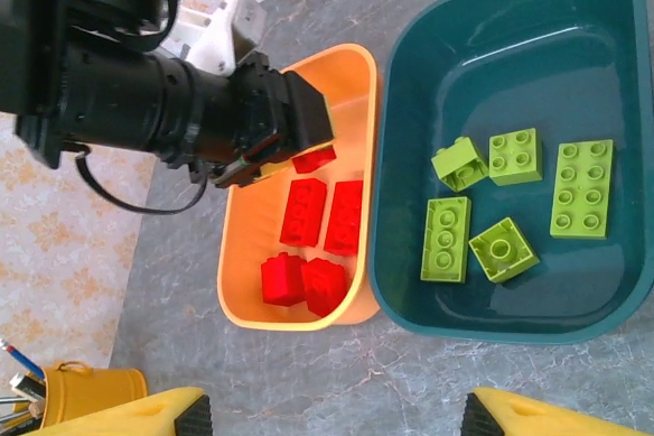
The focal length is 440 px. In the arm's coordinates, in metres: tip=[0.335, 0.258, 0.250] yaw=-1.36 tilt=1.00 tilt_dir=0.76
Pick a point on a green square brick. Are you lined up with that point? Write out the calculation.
Green square brick: pixel (515, 151)
Spot straight below the gripper: (578, 401)
Offset right in the image ~ -0.006 m
Offset up in the image ~ 0.163 m
Image right, in the arm's axes = (cos(yaw), sin(yaw)) = (cos(-1.36), sin(-1.36)) = (0.209, -0.978)
Image up, in the arm's axes = (-sin(yaw), cos(yaw)) = (0.978, 0.209)
Move = offset right * image right + offset up * image up = -0.006 * (0.209, -0.978) + 0.163 * (0.978, 0.209) = (0.158, 0.040) m
New position = tip + move = (0.335, 0.258) + (0.158, 0.040) = (0.493, 0.298) m
Distance to move = sqrt(0.158**2 + 0.040**2) = 0.163 m
Lined up (within 0.02 m)? 0.163 >= 0.02, so no
